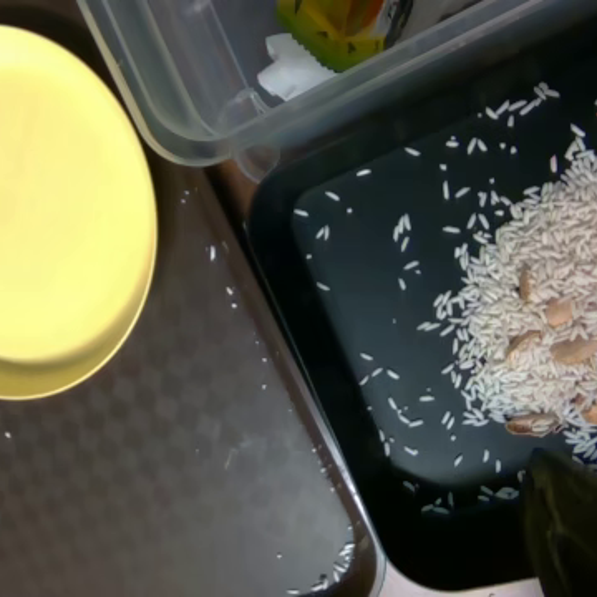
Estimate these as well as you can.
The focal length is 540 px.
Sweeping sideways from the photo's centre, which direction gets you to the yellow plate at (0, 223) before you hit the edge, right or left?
left
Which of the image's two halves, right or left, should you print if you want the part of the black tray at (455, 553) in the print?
right
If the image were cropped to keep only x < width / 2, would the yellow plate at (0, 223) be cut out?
no
